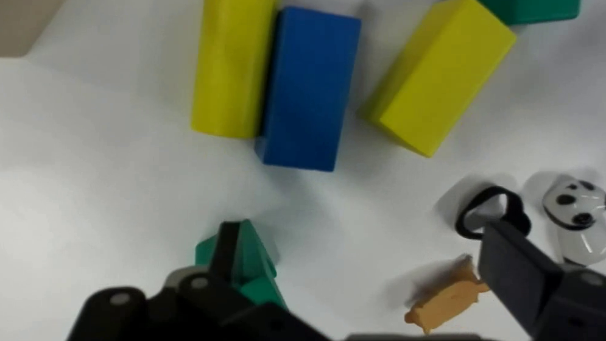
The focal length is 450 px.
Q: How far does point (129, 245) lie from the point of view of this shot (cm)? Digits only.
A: 20
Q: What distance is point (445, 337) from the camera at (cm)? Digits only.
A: 10
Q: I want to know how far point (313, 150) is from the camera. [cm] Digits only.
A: 18
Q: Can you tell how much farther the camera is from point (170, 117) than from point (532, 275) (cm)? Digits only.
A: 6
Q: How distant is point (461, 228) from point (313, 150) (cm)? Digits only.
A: 10
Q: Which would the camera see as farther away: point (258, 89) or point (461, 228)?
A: point (461, 228)
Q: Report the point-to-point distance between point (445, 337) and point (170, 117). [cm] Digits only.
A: 14
